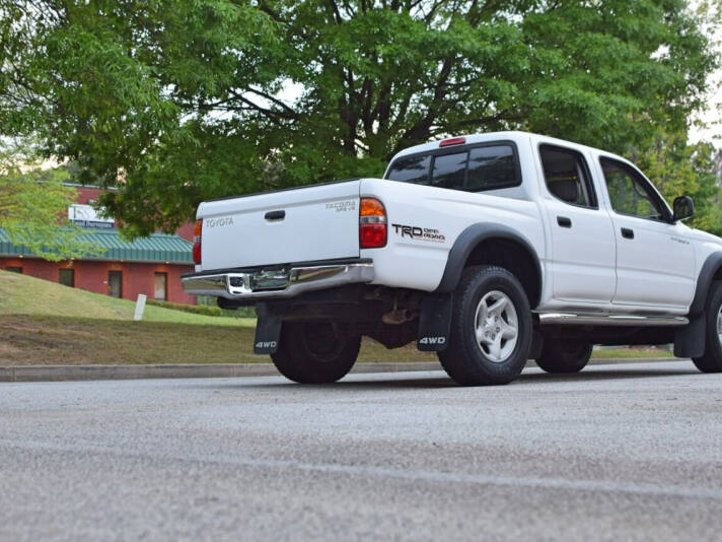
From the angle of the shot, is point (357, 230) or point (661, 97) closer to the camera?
point (357, 230)

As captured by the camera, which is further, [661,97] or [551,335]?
[661,97]

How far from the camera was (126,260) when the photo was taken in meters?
54.4

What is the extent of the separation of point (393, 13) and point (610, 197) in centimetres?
867

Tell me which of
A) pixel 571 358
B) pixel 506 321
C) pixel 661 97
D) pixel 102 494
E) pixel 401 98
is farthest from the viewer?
pixel 661 97

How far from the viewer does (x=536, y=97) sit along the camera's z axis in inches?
695

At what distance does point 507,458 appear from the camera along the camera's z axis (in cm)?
434

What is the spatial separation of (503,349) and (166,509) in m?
5.86

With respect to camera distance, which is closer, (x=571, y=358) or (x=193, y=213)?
(x=571, y=358)

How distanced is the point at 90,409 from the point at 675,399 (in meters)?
4.15

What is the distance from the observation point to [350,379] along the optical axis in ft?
41.0

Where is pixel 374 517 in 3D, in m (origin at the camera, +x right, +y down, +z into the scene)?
(0.04, 0.77, 3.16)

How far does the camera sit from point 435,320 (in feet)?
27.3

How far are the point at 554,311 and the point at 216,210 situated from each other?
3.28m

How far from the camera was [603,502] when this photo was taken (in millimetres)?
3349

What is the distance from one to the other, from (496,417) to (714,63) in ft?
66.2

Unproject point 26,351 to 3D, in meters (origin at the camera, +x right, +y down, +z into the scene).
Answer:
(-4.78, 1.15, 14.44)

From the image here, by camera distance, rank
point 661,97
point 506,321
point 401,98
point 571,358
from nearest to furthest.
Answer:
point 506,321
point 571,358
point 401,98
point 661,97

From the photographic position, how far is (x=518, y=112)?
19945mm

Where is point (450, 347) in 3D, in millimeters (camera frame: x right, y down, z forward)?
(751, 640, 8397)

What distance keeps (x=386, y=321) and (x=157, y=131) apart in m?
7.63

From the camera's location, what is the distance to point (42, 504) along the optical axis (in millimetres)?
3458

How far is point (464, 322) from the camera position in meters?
8.39
